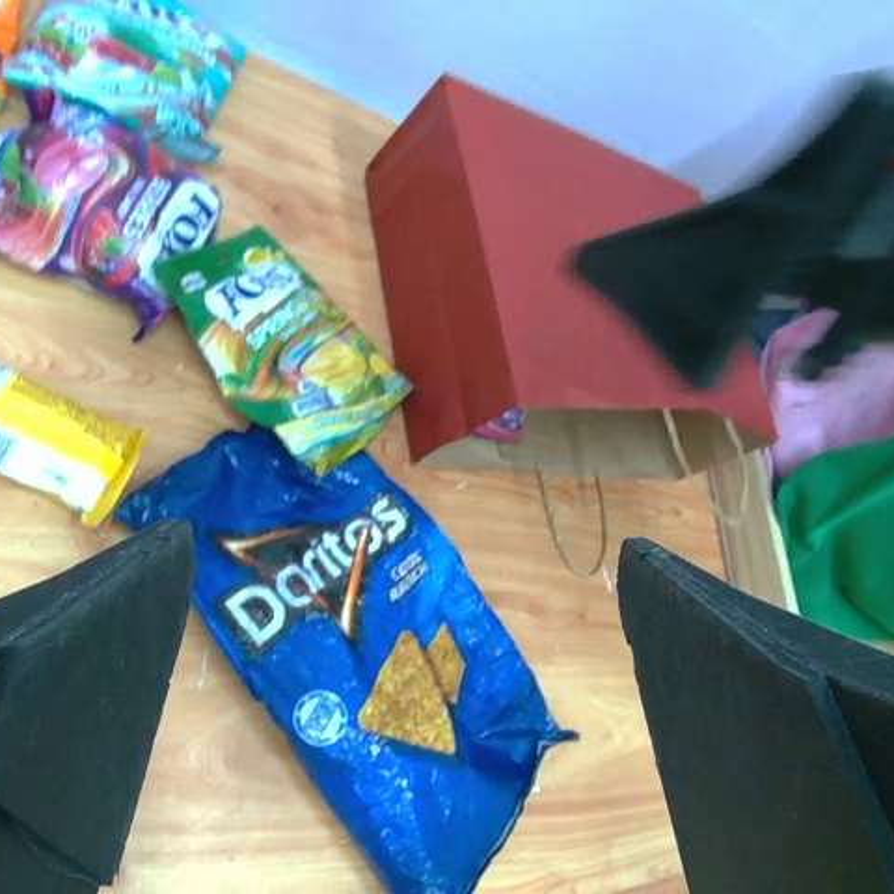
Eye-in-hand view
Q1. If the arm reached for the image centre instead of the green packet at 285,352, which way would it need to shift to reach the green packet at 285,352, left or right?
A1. Left

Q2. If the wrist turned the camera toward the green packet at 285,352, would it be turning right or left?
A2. Left

